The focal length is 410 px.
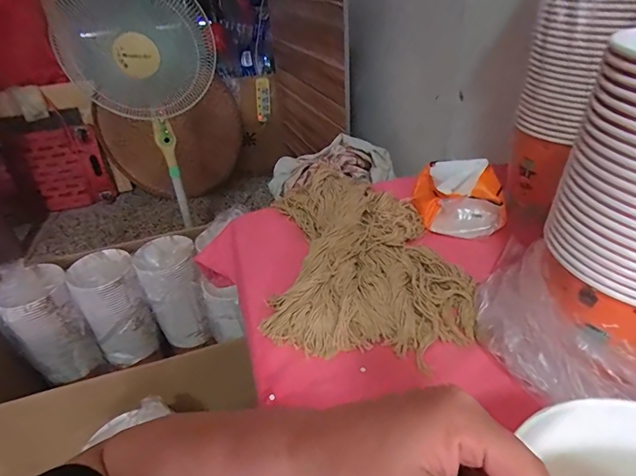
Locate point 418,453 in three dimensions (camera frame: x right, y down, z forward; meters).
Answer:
(0.043, 0.093, 0.175)

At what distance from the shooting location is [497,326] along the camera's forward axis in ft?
1.359

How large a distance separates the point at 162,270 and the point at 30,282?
314 mm

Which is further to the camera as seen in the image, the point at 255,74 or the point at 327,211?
the point at 255,74

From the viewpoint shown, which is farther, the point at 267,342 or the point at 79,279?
the point at 79,279

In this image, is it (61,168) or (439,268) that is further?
(61,168)

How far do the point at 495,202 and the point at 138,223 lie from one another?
2.000 metres

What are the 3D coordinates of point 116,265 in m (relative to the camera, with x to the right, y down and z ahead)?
(-0.523, 0.072, 1.057)

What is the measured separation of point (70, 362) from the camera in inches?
45.51

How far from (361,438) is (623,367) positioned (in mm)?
263

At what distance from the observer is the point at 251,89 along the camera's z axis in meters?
2.210

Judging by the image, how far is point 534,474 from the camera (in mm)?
168

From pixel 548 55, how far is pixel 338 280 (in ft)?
1.282

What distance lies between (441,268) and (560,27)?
0.325 metres

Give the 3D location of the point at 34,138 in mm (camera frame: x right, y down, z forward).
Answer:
(-1387, -489, 1993)

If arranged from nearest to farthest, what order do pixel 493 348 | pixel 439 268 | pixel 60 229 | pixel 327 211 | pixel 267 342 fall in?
1. pixel 493 348
2. pixel 267 342
3. pixel 439 268
4. pixel 327 211
5. pixel 60 229

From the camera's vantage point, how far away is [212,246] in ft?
2.333

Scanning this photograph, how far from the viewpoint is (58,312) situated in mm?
1051

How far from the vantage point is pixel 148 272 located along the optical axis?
41.91 inches

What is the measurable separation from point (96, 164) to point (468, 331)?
2.196 m

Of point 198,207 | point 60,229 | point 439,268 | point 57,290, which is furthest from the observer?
point 198,207

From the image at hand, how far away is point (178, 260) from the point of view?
3.607 feet

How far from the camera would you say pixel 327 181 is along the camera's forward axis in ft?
2.118
